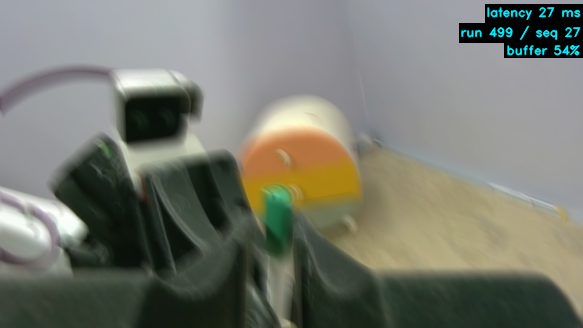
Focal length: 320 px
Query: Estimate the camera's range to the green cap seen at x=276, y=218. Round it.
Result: 5 in
